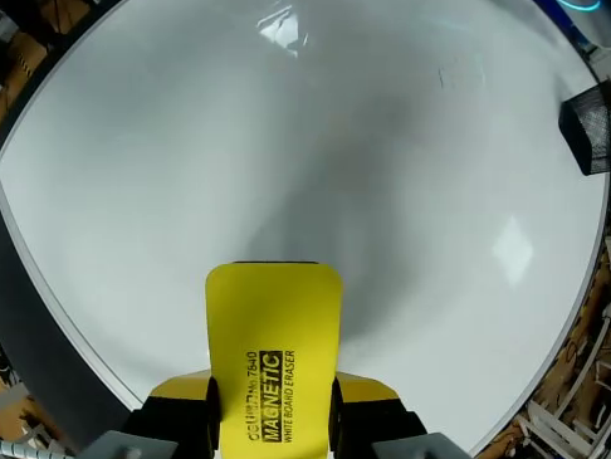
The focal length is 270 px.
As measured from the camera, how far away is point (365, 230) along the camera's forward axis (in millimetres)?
150

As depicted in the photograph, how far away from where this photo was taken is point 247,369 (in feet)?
0.273

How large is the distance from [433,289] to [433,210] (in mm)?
49

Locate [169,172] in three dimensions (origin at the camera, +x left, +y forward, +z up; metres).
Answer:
(0.083, 0.146, 0.037)

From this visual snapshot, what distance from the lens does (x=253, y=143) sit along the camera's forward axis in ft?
0.492

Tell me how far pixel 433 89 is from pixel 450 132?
1.39 inches

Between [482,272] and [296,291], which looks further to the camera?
[482,272]

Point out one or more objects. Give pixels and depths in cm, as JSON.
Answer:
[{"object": "yellow eraser", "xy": [275, 385], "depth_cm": 8.7}]

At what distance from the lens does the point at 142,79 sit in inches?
5.91

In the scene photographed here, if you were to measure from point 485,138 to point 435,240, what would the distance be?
9.7 centimetres

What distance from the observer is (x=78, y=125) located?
14.5 centimetres

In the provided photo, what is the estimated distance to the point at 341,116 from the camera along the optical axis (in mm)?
154

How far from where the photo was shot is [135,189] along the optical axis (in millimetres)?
144

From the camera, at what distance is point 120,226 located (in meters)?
0.142

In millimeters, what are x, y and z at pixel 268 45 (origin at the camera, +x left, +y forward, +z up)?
(22, 156, 133)

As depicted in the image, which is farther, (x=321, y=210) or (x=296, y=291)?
(x=321, y=210)

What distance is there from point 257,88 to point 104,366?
0.225 metres
